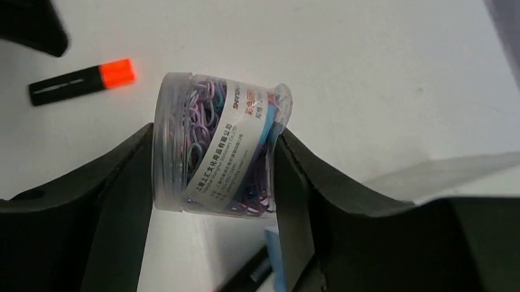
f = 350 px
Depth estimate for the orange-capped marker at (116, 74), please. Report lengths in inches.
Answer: About 14.6 inches from the camera.
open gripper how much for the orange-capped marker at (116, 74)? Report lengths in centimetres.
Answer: Looks like 2.6 centimetres.
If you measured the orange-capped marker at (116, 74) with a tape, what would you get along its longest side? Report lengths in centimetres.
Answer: Somewhere around 10.3 centimetres.
